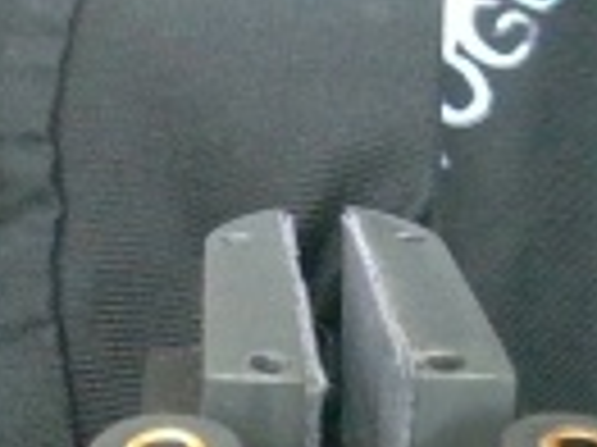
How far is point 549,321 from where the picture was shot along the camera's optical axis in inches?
5.00

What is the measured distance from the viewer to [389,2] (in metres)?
0.141

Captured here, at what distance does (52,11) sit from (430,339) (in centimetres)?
8.3

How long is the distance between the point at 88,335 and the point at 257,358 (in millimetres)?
35

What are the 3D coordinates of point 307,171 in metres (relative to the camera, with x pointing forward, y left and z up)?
(0.114, -0.001, 0.006)

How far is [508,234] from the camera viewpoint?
131 mm

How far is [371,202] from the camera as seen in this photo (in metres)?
0.114

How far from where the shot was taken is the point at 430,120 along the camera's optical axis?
135 millimetres

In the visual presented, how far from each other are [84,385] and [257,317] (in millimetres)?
29

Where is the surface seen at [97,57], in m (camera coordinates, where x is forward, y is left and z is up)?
(0.128, 0.026, 0.022)

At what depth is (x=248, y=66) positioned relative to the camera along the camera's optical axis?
4.80 inches

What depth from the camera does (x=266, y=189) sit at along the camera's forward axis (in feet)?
0.374

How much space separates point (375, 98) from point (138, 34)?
3.2 cm

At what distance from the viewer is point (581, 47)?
0.452ft

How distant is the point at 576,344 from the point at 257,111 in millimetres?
49

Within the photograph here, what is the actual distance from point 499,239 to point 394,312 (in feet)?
0.161

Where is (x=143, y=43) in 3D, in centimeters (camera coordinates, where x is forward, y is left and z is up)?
(12.9, 2.0, 2.4)

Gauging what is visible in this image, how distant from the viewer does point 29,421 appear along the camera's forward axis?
102 millimetres
